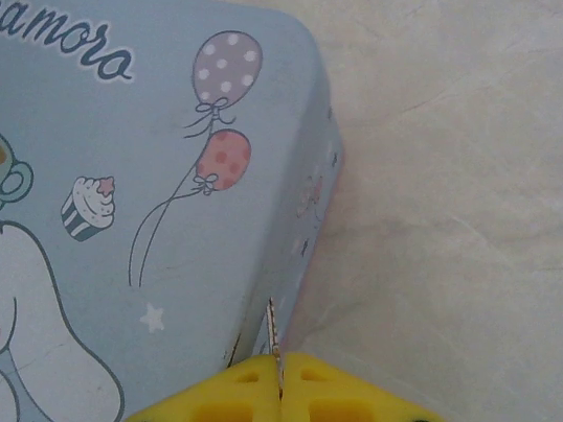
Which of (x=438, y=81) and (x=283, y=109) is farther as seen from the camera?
(x=438, y=81)

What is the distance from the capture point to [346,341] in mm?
150

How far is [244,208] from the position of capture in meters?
0.083

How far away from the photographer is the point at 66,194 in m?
0.090

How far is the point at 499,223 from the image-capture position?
0.466 ft

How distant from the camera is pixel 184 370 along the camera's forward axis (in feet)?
0.273

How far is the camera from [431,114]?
0.499 feet

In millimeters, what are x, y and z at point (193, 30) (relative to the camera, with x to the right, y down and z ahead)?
(-19, -38, 87)

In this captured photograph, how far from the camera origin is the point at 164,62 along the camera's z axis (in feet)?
0.286

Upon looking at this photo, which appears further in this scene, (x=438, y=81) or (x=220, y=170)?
(x=438, y=81)

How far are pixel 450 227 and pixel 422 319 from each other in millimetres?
34

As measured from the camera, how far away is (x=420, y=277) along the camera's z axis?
0.146 meters

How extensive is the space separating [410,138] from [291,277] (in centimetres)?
7.3

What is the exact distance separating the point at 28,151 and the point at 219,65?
5.3 centimetres

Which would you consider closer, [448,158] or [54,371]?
[54,371]

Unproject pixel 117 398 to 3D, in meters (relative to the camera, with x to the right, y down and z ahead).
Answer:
(-0.035, 0.040, 0.085)

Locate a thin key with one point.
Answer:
(272, 330)

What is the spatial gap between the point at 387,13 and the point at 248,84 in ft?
0.340
